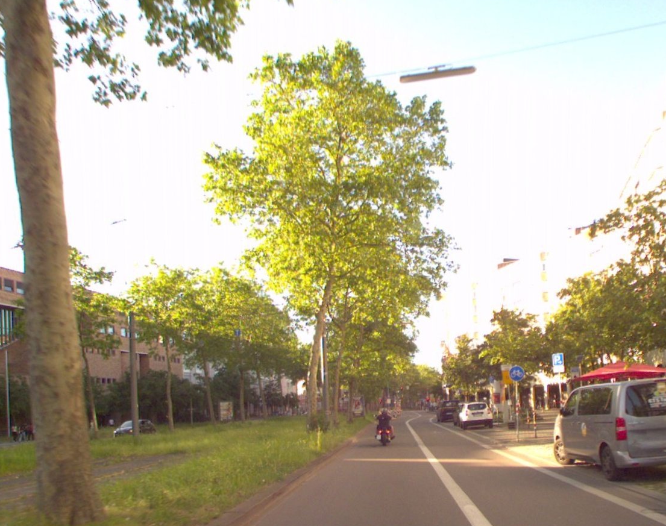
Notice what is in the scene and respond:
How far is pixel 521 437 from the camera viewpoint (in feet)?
78.9

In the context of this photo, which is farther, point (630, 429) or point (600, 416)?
point (600, 416)

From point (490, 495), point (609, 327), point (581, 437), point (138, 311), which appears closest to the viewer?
point (490, 495)

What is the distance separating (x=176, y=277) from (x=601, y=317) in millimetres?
30224

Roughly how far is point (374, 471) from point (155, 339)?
35.3m

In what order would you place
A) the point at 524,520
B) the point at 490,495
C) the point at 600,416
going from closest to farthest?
the point at 524,520 < the point at 490,495 < the point at 600,416

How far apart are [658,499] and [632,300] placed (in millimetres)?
16519

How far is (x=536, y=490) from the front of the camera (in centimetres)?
946

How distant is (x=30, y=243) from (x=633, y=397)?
961cm

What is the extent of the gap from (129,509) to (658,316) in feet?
59.7

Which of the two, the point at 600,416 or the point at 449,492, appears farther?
the point at 600,416

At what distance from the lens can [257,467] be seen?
12529mm

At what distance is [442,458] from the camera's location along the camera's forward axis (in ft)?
54.1

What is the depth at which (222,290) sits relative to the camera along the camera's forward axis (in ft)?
171

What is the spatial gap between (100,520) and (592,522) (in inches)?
234

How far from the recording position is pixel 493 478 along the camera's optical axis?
37.7 ft

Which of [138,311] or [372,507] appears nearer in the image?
[372,507]

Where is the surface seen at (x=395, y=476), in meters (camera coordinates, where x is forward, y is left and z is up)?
(12.28, -1.41, -4.66)

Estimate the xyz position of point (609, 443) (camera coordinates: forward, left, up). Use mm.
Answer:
(10133, -5209, -3291)

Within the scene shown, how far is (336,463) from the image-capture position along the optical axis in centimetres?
1638

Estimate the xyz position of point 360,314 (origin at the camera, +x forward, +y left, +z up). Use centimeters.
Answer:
(3906, -197, -348)

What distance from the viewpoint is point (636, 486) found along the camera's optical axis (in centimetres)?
968

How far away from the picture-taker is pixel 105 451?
24798mm
